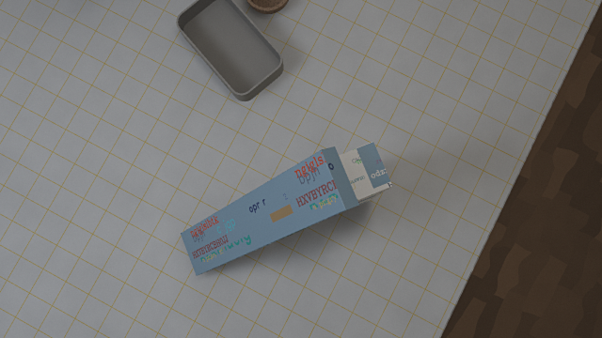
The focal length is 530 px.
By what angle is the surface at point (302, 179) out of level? 48°
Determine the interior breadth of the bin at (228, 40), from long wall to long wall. 6.6 cm
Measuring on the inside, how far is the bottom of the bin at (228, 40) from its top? 2.6 cm
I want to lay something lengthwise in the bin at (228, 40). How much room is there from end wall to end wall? 12.1 cm
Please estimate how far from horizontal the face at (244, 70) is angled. 0°
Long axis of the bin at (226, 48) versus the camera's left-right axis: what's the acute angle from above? 50°
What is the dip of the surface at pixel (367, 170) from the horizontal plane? 0°
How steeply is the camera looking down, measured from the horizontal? 82°
